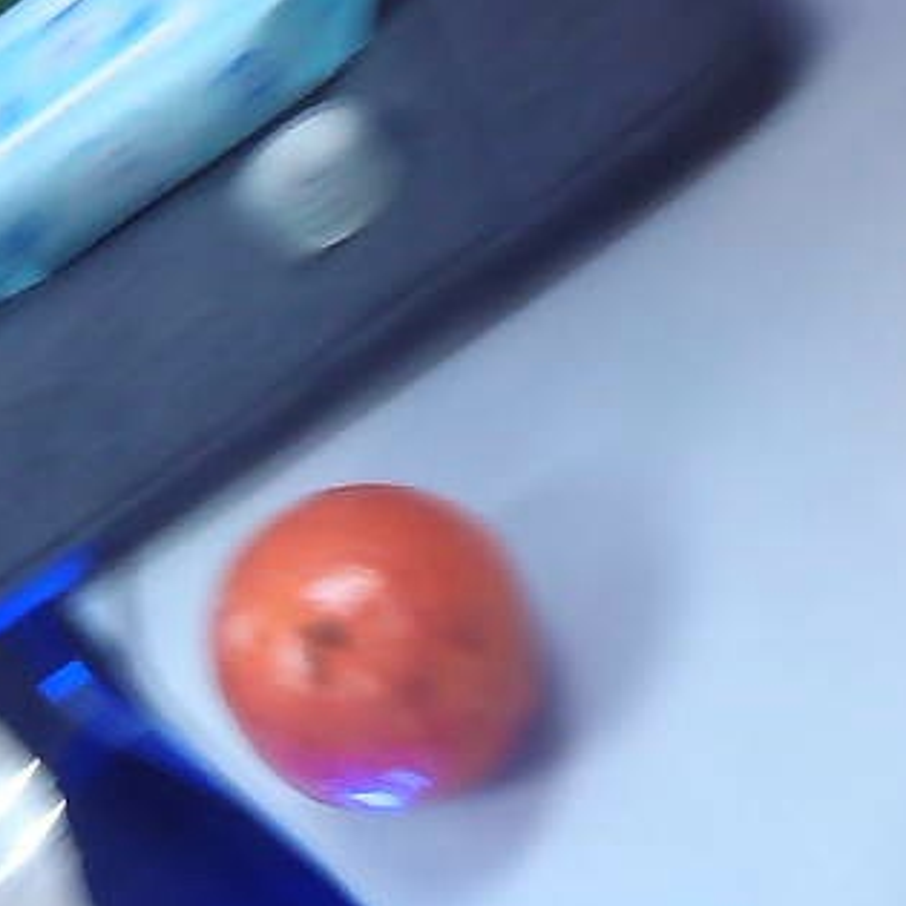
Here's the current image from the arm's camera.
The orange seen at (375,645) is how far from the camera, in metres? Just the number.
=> 0.282
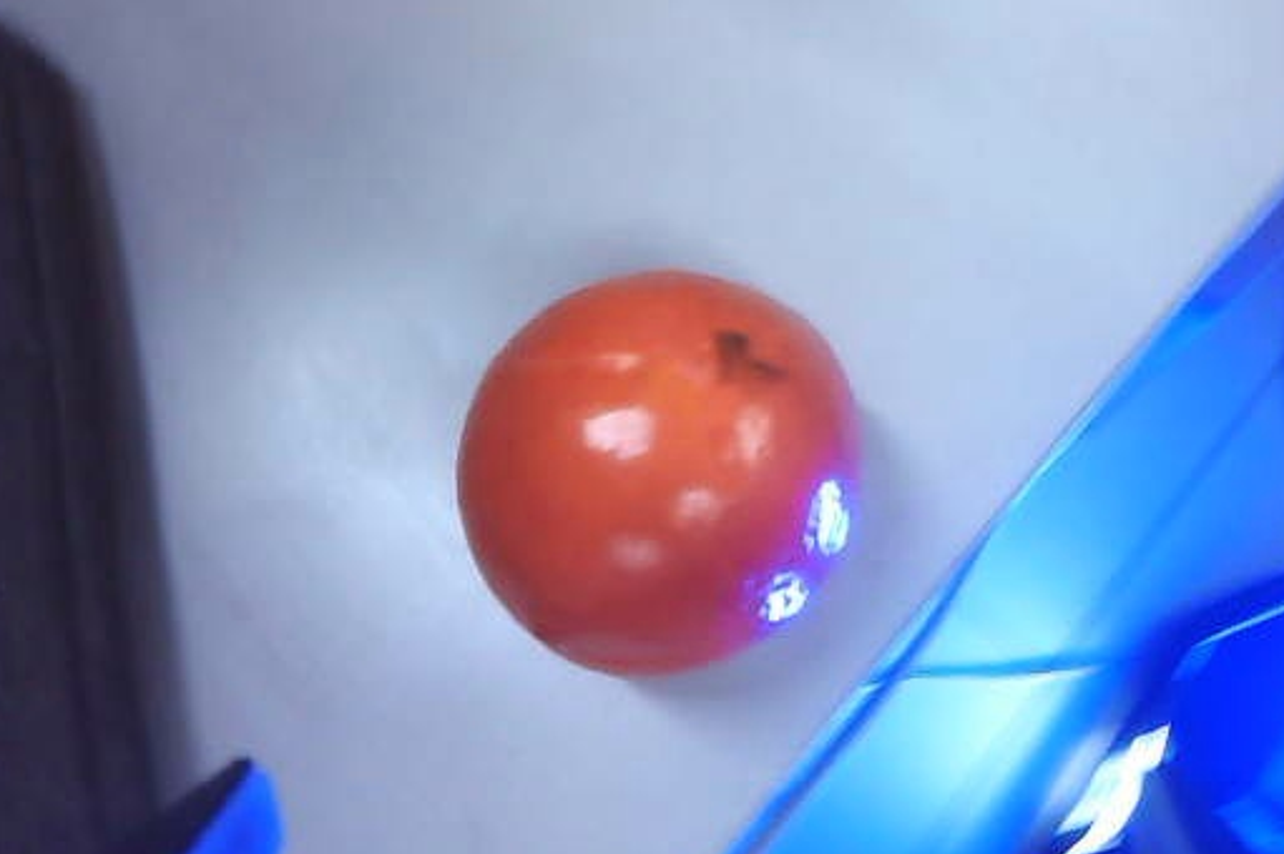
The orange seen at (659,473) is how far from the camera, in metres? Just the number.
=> 0.188
